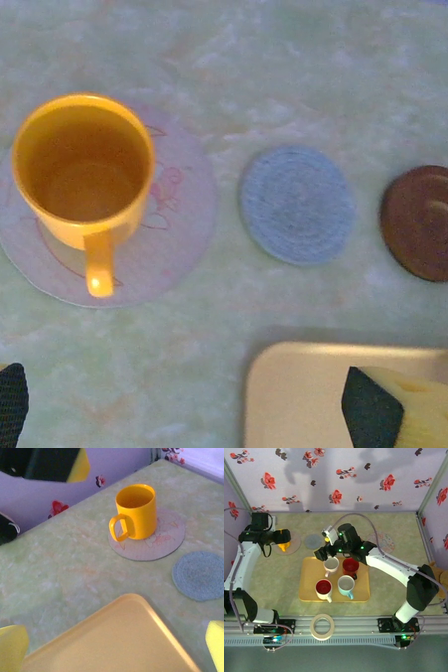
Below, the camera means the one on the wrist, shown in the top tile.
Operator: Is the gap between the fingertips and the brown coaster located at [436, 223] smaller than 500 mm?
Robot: yes
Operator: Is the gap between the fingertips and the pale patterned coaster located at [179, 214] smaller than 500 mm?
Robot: yes
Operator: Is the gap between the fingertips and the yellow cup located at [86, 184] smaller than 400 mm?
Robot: yes
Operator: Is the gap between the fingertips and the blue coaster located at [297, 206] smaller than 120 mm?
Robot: no
